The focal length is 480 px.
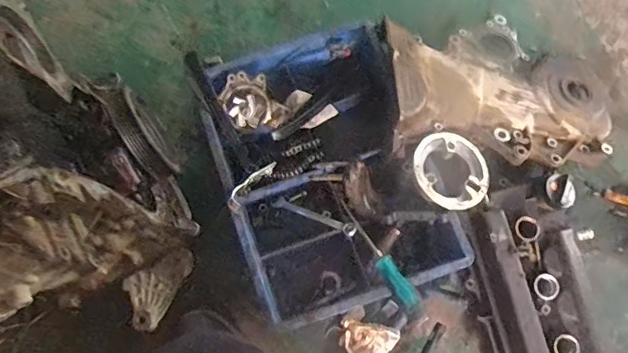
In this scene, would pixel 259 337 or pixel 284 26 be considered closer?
pixel 259 337

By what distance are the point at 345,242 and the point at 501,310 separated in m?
0.256

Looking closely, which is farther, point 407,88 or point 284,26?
point 284,26

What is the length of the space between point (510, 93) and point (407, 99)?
21.2cm

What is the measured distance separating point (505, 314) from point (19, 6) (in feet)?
2.484

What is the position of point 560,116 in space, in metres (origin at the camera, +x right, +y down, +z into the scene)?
(0.396, -0.096, 0.769)

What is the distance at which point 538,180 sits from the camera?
0.757 meters

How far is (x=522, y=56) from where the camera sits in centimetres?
85.4

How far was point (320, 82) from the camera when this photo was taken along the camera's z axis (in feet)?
2.647

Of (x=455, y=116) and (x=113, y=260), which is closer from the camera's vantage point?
(x=113, y=260)

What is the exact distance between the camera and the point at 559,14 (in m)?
0.893

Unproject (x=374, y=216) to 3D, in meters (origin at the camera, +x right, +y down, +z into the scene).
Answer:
(0.095, 0.063, 0.746)

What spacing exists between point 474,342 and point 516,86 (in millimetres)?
424

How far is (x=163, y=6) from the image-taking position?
3.056 ft

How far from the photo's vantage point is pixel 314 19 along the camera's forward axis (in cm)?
91.2

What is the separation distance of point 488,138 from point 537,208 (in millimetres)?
131

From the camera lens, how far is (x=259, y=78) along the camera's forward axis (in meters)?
0.776

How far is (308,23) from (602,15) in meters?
0.561

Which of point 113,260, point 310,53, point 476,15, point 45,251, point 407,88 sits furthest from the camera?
point 476,15

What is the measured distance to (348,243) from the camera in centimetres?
79.4

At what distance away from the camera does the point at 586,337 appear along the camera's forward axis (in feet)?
2.296

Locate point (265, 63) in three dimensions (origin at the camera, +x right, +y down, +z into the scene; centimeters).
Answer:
(-8.2, -19.1, 81.3)

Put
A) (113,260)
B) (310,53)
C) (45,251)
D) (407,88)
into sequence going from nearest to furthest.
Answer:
1. (45,251)
2. (113,260)
3. (407,88)
4. (310,53)
